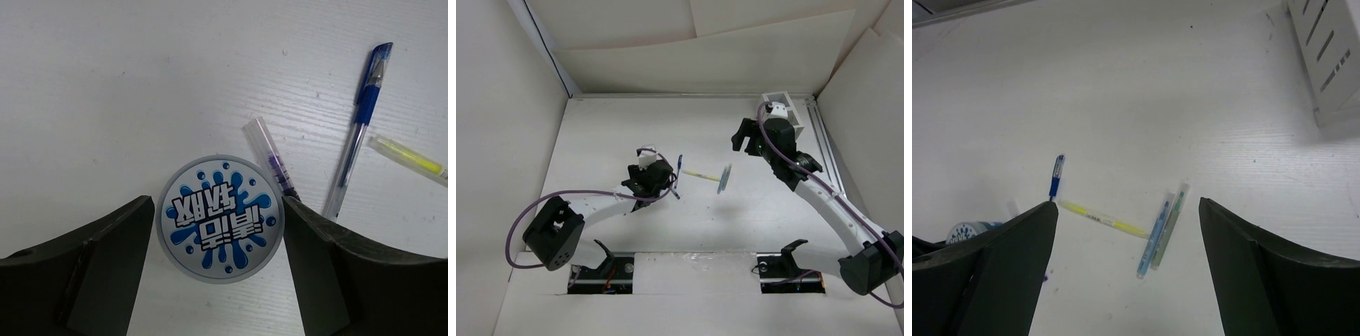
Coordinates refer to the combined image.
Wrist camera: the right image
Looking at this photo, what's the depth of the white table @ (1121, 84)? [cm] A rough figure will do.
It's roughly 43 cm from the lens.
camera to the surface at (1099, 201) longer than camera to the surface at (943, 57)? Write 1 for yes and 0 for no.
0
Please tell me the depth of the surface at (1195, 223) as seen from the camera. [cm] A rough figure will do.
36 cm or so.
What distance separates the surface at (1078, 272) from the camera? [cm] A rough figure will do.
40 cm from the camera.
